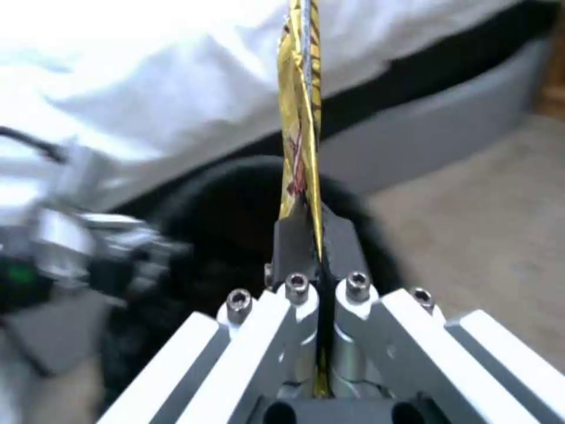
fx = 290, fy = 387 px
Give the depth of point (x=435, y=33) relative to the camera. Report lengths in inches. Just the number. 29.9
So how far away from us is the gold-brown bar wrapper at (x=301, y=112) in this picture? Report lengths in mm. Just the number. 128
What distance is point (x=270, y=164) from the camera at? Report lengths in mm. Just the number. 299
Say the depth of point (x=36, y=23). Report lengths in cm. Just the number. 43.3
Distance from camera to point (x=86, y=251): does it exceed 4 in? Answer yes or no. Yes
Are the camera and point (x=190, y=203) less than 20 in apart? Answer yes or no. Yes
